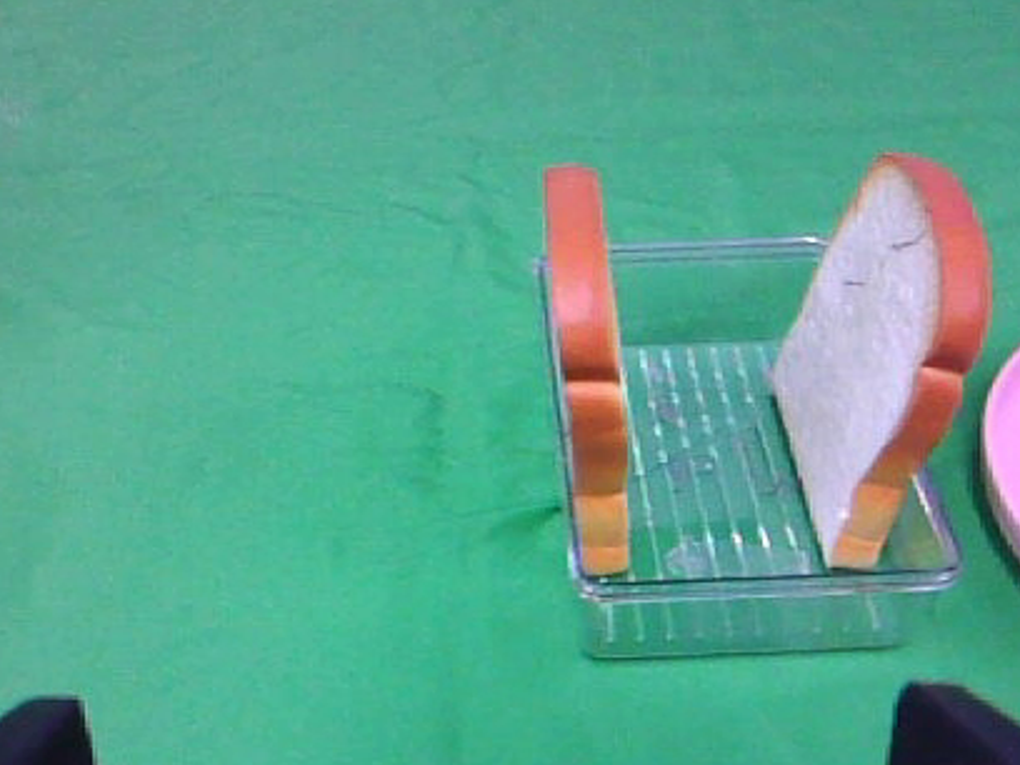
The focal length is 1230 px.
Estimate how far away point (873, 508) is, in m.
0.452
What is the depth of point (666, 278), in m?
0.558
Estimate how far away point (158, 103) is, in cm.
71.5
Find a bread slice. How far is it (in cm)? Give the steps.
Location: (883, 343)
Endpoints: (810, 508), (959, 181)
Apparent size = √((959 − 810)² + (508 − 181)²) = 359 px
Physical size ≈ 13.7 cm
Depth = focal length × physical size / apparent size = 1230 × 13.7 / 359 = 46.9 cm
